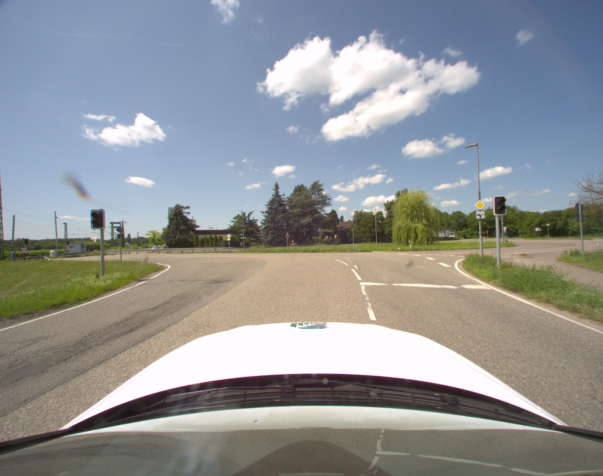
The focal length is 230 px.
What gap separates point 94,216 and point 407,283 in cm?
1208

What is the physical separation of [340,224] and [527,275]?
223ft

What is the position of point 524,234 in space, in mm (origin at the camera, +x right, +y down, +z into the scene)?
(63448, -734, 65456)

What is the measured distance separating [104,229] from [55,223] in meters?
41.2

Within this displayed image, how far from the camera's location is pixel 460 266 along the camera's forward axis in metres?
10.8

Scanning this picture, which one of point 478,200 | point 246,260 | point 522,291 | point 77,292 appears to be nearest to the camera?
point 522,291

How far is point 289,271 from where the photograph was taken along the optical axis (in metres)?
10.2

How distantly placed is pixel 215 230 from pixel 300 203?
843 inches

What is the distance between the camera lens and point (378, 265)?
11590 millimetres

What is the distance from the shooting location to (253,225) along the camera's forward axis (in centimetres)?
7518

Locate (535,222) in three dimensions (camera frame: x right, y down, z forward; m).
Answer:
(63.70, -3.79, 62.57)

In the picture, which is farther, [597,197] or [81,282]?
[597,197]

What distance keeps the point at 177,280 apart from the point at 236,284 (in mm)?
3047

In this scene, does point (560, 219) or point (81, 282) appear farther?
point (560, 219)

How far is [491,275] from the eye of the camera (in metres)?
7.30

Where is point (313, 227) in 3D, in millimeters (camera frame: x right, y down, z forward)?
(1865, -2303, 56041)

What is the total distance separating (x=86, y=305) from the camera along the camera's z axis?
18.7 ft

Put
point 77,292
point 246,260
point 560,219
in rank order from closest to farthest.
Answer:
point 77,292
point 246,260
point 560,219

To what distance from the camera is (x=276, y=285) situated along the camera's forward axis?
7.16 metres

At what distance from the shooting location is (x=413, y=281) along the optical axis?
24.8 feet

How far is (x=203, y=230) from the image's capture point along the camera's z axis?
2070 inches

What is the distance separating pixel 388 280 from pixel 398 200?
32.3 meters

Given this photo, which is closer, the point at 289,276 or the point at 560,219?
the point at 289,276
